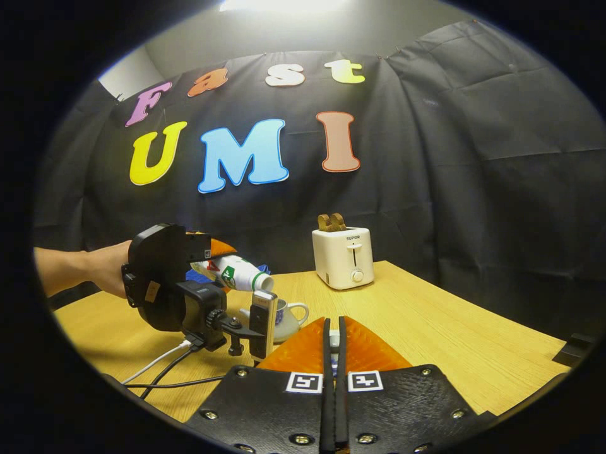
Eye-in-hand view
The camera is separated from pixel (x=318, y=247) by 587 millimetres.
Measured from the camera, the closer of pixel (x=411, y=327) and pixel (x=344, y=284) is pixel (x=411, y=327).
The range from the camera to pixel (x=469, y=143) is 397 millimetres.
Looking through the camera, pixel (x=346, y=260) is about 473 millimetres away.
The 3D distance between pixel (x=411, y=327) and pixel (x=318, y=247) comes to 383 millimetres.
